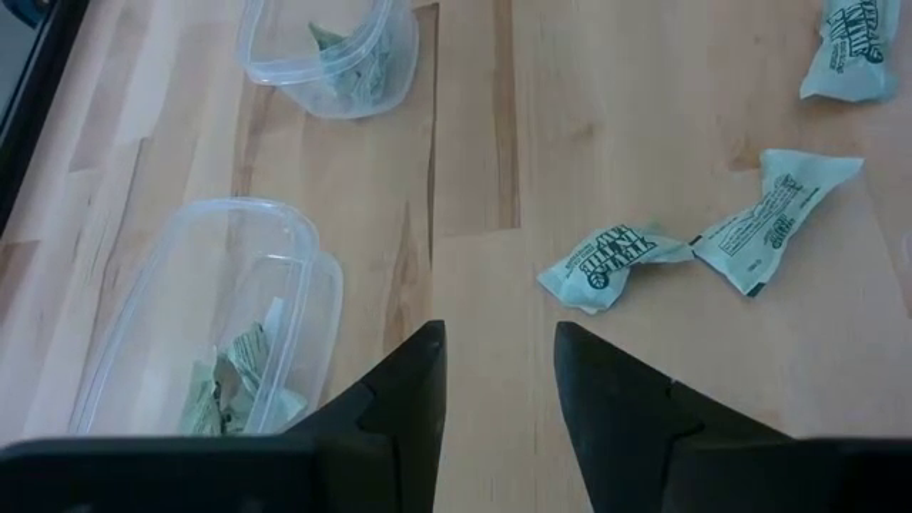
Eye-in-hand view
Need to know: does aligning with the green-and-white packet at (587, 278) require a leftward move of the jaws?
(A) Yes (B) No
(B) No

